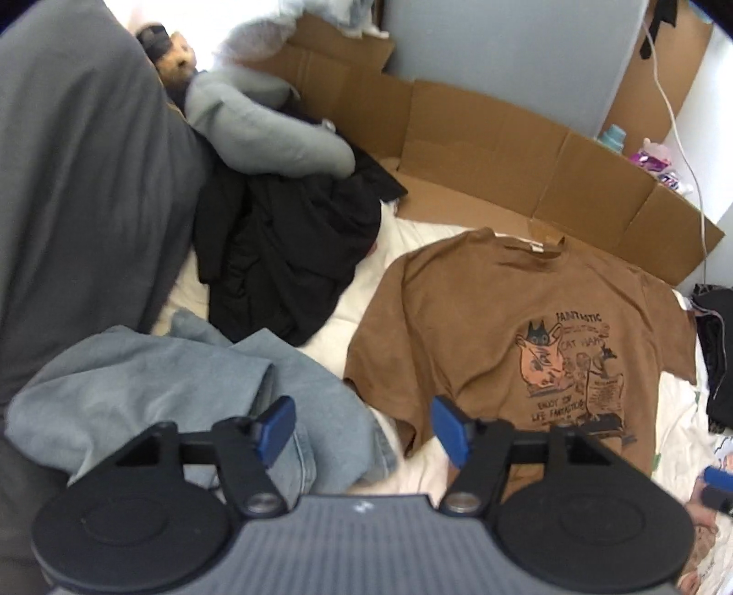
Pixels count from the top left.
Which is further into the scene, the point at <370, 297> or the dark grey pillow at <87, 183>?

point at <370, 297>

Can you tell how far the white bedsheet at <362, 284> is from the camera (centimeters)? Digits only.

44.3

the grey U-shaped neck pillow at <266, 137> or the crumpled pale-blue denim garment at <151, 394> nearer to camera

crumpled pale-blue denim garment

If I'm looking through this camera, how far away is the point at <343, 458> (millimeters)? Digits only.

315

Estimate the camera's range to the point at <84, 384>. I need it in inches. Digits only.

9.0

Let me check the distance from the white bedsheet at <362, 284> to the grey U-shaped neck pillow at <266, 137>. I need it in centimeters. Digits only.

22.6

